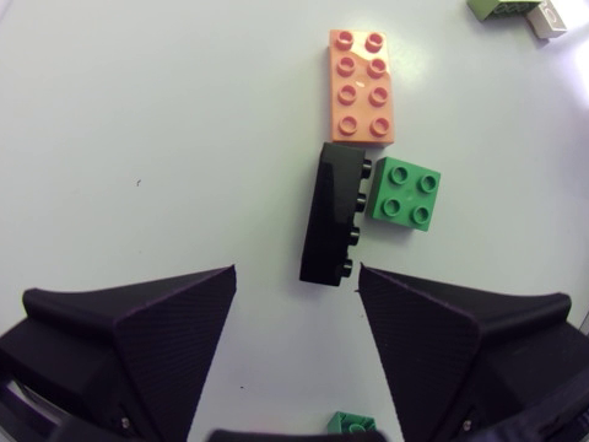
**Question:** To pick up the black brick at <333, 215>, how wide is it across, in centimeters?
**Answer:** 1.9 centimeters.

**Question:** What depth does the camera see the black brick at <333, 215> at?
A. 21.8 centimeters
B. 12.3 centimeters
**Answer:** B. 12.3 centimeters

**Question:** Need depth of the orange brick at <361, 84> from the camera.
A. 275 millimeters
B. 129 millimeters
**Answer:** B. 129 millimeters

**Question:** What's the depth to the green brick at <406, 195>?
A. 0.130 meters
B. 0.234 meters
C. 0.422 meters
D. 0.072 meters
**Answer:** A. 0.130 meters

